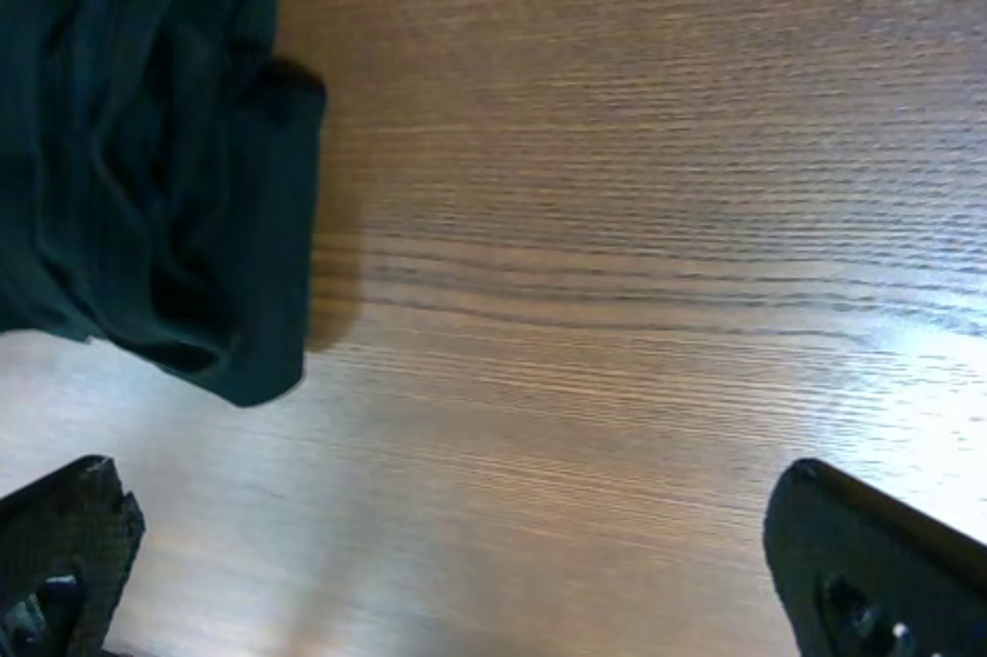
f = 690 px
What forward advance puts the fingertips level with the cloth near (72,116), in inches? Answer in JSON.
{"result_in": 5}

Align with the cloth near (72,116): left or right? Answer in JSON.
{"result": "left"}

